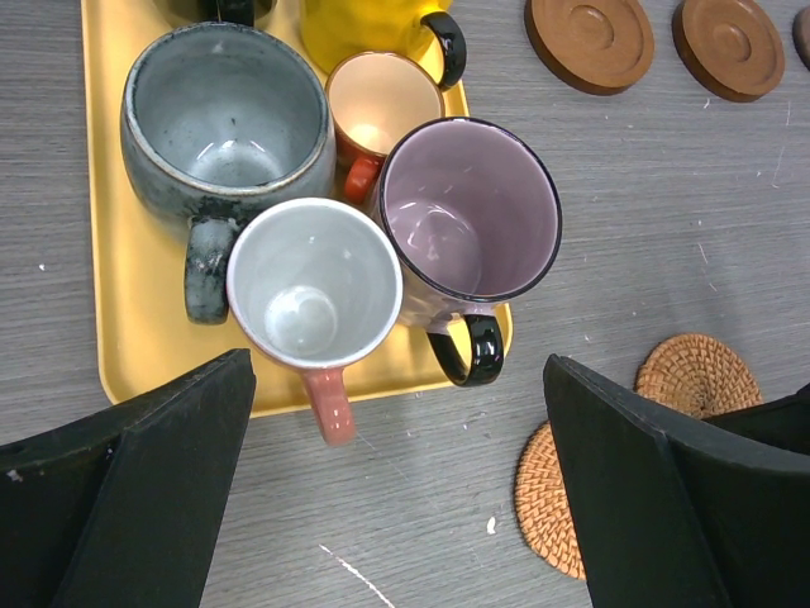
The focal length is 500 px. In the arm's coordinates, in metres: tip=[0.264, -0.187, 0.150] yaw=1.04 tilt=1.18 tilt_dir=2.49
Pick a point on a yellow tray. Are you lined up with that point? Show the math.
Yellow tray: at (149, 345)
Spot straight below the gripper: (354, 386)
Offset right in the picture ≈ -0.093 m
Offset up in the picture ≈ 0.024 m
Picture right, in the arm's axes = (cos(yaw), sin(yaw)) = (cos(1.04), sin(1.04)) = (0.506, 0.862)
Picture up, in the arm's axes = (-sin(yaw), cos(yaw)) = (-0.862, 0.506)
Move = offset right × picture right + offset up × picture up = -0.093 × (0.506, 0.862) + 0.024 × (-0.862, 0.506) = (-0.068, -0.068) m
Target = tip + move = (0.264, -0.187) + (-0.068, -0.068) = (0.196, -0.255) m
Distance to move = √((-0.068)² + (-0.068)²) = 0.096 m
Lined up (within 0.02 m)? 0.096 ≥ 0.02, so no
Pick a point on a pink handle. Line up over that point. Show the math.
Pink handle: at (324, 383)
Spot straight below the gripper: (354, 386)
Offset right in the picture ≈ -0.013 m
Offset up in the picture ≈ 0.000 m
Picture right, in the arm's axes = (cos(yaw), sin(yaw)) = (cos(1.04), sin(1.04)) = (0.506, 0.862)
Picture up, in the arm's axes = (-sin(yaw), cos(yaw)) = (-0.862, 0.506)
Move = offset right × picture right + offset up × picture up = -0.013 × (0.506, 0.862) + 0.000 × (-0.862, 0.506) = (-0.007, -0.011) m
Target = tip + move = (0.264, -0.187) + (-0.007, -0.011) = (0.257, -0.198) m
Distance to move = √((-0.007)² + (-0.011)²) = 0.013 m
Already lined up (within 0.02 m)? 0.013 < 0.02, so yes
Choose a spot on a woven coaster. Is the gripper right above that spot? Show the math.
Woven coaster: at (692, 374)
Spot straight below the gripper: (354, 386)
Offset right in the picture ≈ 0.247 m
Offset up in the picture ≈ 0.026 m
Picture right, in the arm's axes = (cos(yaw), sin(yaw)) = (cos(1.04), sin(1.04)) = (0.506, 0.862)
Picture up, in the arm's axes = (-sin(yaw), cos(yaw)) = (-0.862, 0.506)
Move = offset right × picture right + offset up × picture up = 0.247 × (0.506, 0.862) + 0.026 × (-0.862, 0.506) = (0.103, 0.226) m
Target = tip + move = (0.264, -0.187) + (0.103, 0.226) = (0.367, 0.039) m
Distance to move = √(0.103² + 0.226²) = 0.248 m
Lined up (within 0.02 m)? 0.248 ≥ 0.02, so no
